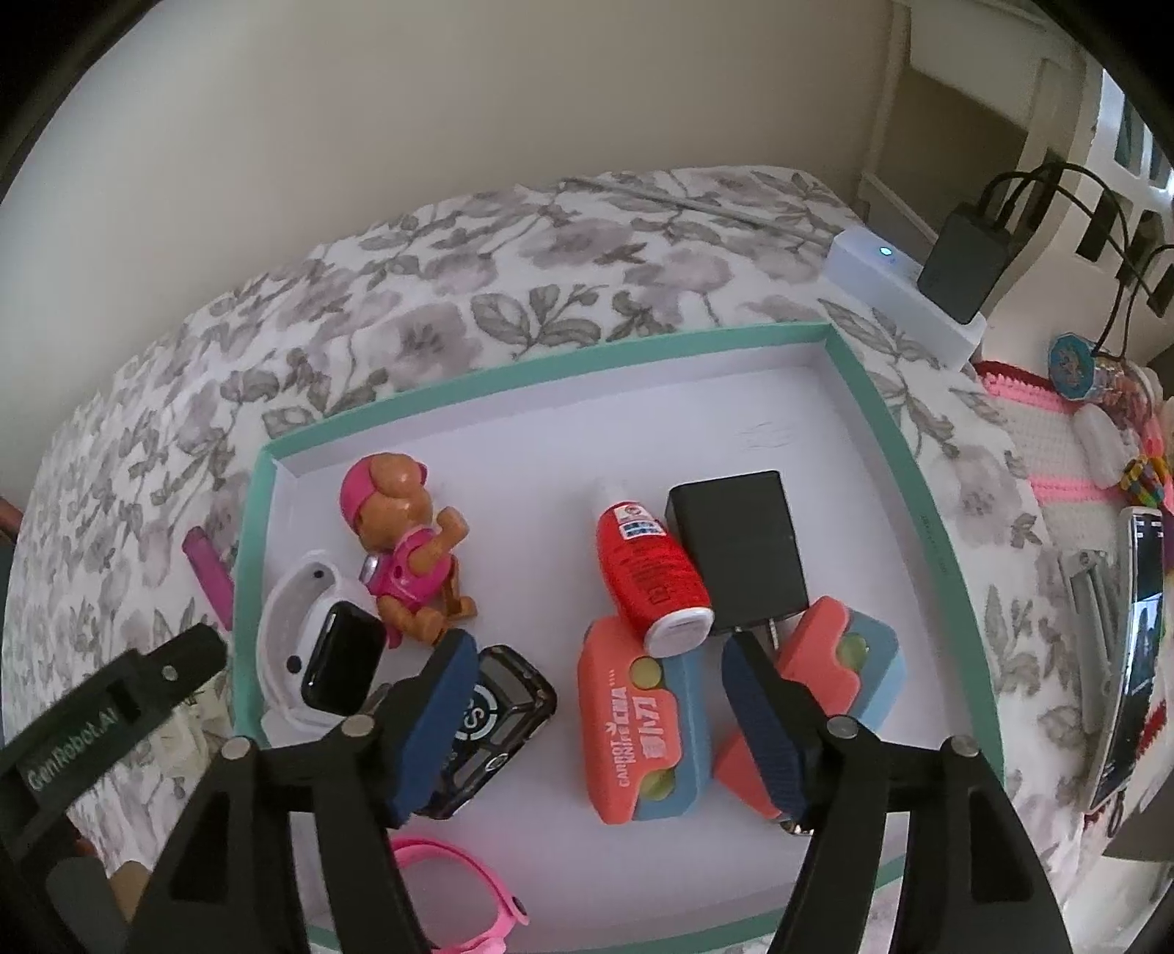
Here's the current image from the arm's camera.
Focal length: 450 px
To keep a tool well away from the black charger, on which side of the black round-faced gadget should it wait, right or left in the image?

Left.

If a pan meant to centre the pink-capped dog toy went the wrong way, which edge of the view would the pink-capped dog toy drift toward, right or left?

Left.

Listing the black charger and the black round-faced gadget by position from left to right, someone accidentally reversed the order. Which ended up last, the black charger or the black round-faced gadget?

The black round-faced gadget.

Moving sideways at a steady speed, the teal-rimmed white tray at x=891, y=433 would exit the picture slowest by heading which way, right or left?

Left.

